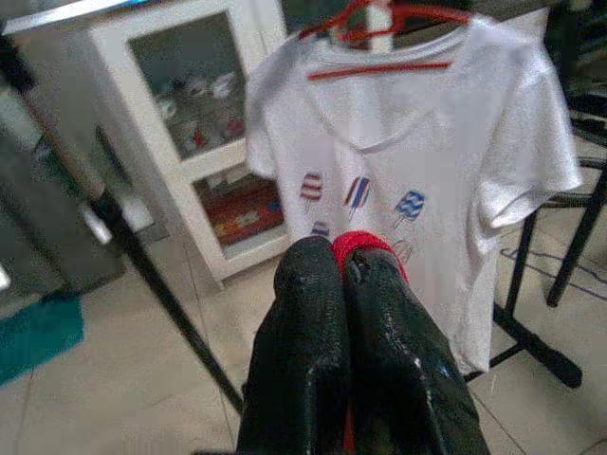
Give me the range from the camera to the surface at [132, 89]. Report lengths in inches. 34 in
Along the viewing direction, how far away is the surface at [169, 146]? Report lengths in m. 0.96 m
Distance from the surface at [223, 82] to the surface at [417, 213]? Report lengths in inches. 26 in
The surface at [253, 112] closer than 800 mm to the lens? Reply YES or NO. YES
